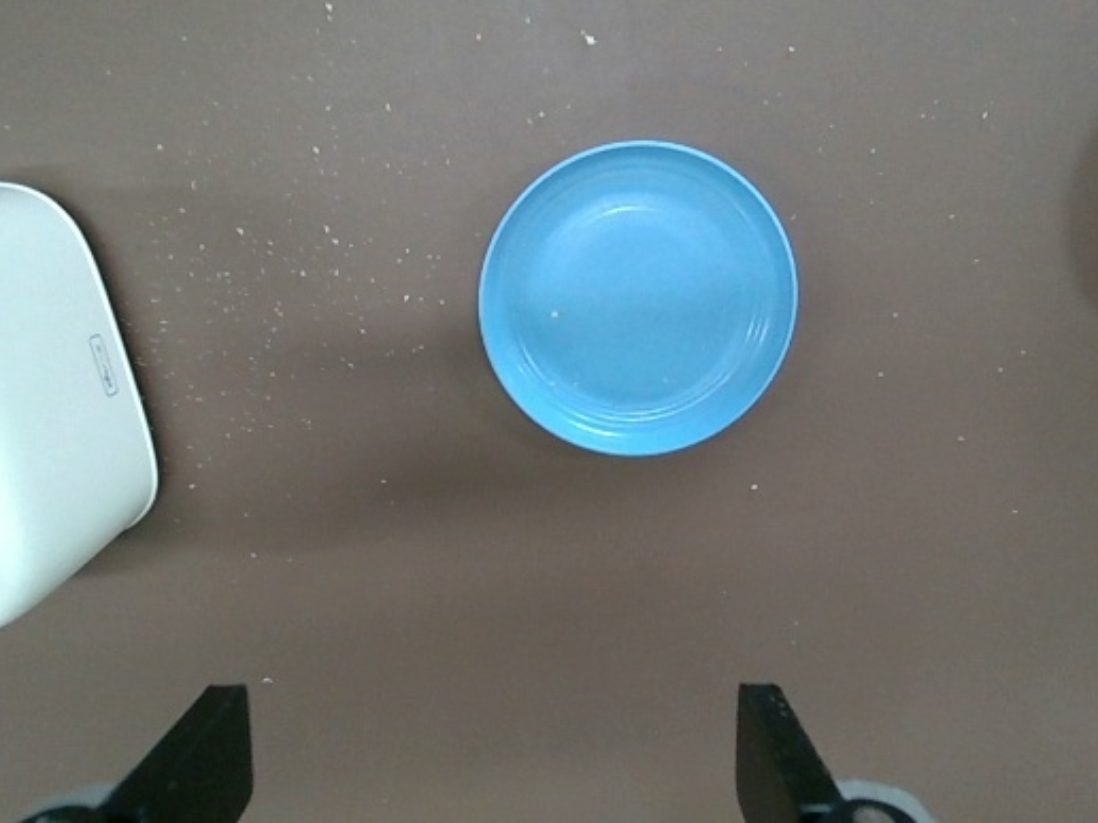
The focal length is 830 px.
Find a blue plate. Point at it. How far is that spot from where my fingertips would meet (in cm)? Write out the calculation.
Where the fingertips would meet: pixel (498, 701), depth ≈ 16.4 cm
Blue plate: pixel (639, 296), depth ≈ 52.8 cm
Ahead = object depth - fingertip depth = 52.8 - 16.4 = 36.4 cm
Right of the fingertips ≈ 6.7 cm
Down from the fingertips ≈ -12.2 cm
Total distance = sqrt(ahead^2 + right^2 + down^2) = sqrt(36.4^2 + 6.7^2 + (-12.2)^2) = 39.0 cm
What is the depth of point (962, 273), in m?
0.537
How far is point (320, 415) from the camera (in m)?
0.549
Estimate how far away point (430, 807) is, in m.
0.638
